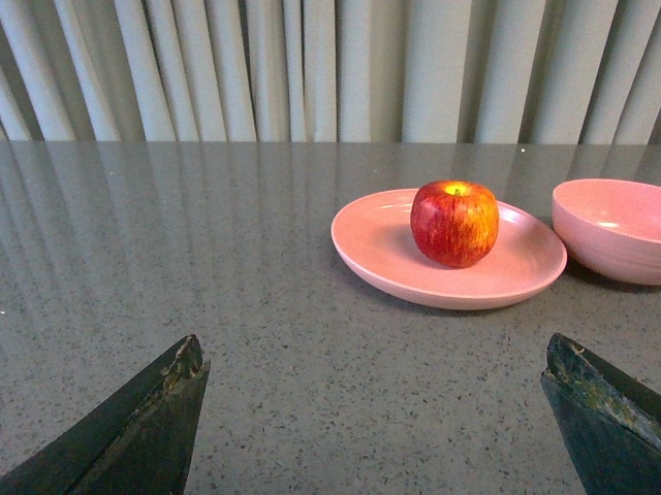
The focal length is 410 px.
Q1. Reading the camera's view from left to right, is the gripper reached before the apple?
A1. Yes

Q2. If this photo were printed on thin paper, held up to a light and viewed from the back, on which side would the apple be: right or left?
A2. Left

